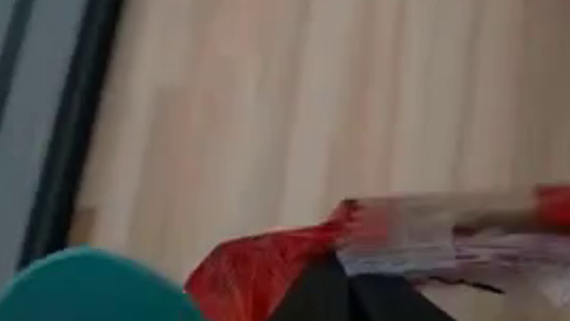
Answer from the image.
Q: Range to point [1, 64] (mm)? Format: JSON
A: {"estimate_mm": 1636}
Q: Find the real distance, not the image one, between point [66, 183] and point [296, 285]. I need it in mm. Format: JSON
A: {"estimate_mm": 341}
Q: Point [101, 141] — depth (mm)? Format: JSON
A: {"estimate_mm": 422}
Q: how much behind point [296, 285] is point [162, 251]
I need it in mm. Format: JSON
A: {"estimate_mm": 287}
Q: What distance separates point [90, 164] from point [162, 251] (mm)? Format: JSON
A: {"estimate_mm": 81}
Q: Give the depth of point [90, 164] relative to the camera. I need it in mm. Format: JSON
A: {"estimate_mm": 420}
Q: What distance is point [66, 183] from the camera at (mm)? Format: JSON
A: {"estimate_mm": 408}
